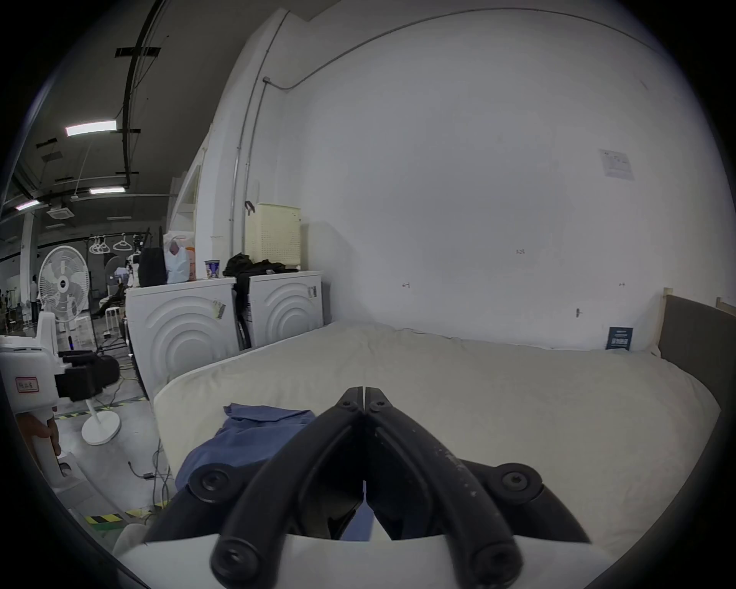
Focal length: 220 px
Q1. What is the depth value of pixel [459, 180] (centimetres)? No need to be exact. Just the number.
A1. 102

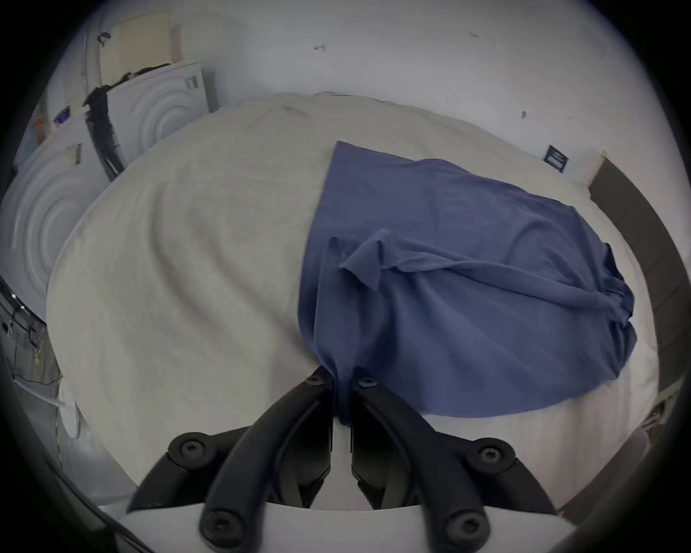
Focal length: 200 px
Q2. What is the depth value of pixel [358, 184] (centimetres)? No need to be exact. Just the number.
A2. 25

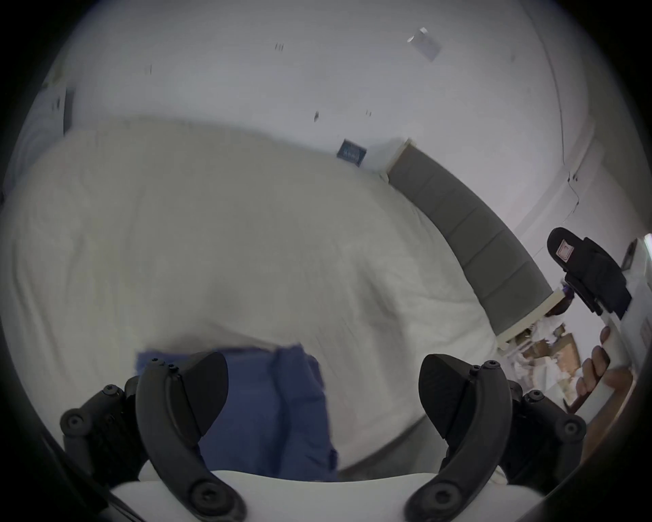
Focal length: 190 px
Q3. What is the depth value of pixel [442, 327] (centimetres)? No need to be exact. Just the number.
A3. 45

